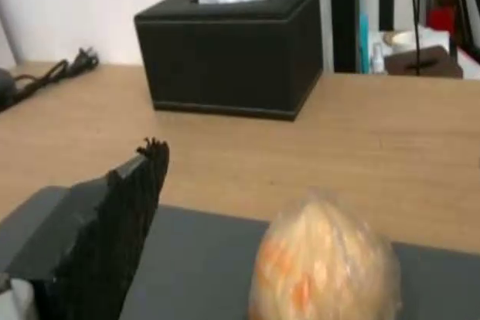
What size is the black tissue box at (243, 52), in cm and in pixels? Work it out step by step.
Real span ≈ 22.1 cm
Edges: (143, 57), (321, 49)
Span in the image = √((321 - 143)² + (57 - 49)²) = 178 px
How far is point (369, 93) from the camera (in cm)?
45.2
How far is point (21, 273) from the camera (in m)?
0.070
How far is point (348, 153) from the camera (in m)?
0.364
